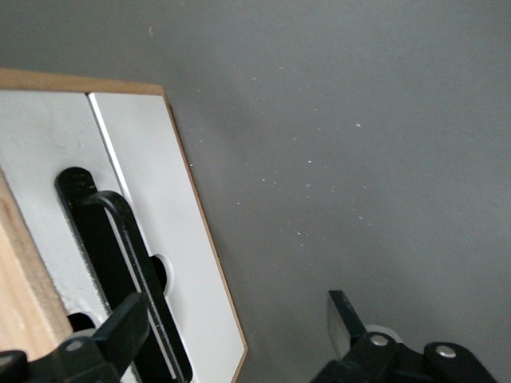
How far away from the fingertips is the handle at (120, 264)? In cm, please.

Approximately 11.1 cm.

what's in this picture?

a white panel with wooden edges and a black handle sits against a plain grey surface with small specks, with black gripper parts along the bottom.

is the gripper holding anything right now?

nothing clearly held, though the left finger overlaps the handle in view

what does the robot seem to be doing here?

it looks like it's lining up with a black handle, maybe to grab it and open something.

